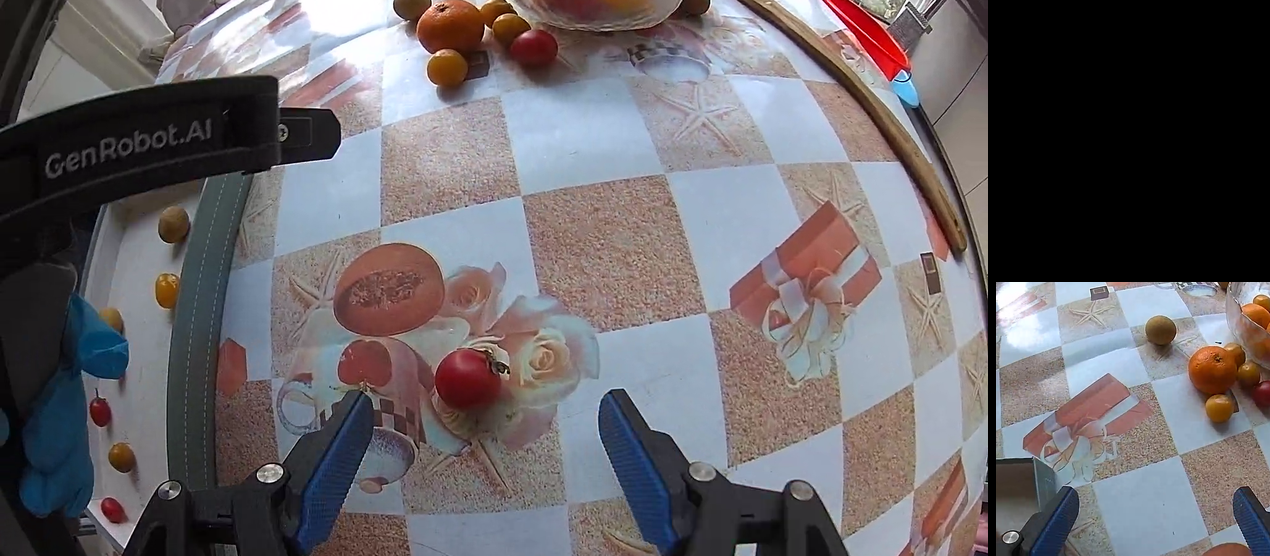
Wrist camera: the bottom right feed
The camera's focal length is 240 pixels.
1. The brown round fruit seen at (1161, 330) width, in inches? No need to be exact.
1 in.
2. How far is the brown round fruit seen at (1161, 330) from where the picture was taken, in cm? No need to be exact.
19 cm.
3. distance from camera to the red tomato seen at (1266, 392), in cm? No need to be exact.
18 cm.
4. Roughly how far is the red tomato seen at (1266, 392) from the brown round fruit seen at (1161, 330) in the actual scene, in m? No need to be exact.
0.10 m.
